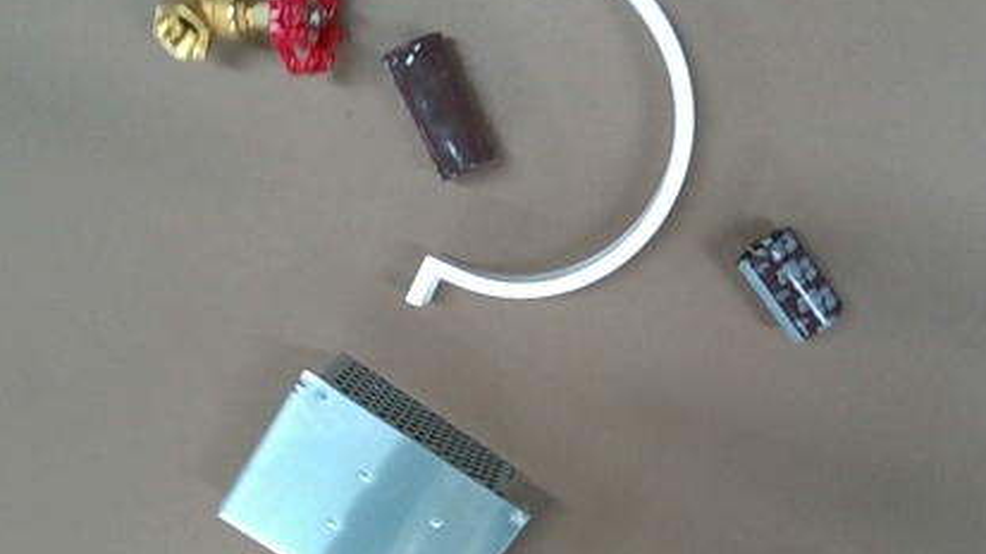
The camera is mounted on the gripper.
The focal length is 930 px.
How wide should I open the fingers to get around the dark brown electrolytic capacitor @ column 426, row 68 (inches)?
1.0 in
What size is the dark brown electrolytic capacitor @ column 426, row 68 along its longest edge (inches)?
2.4 in
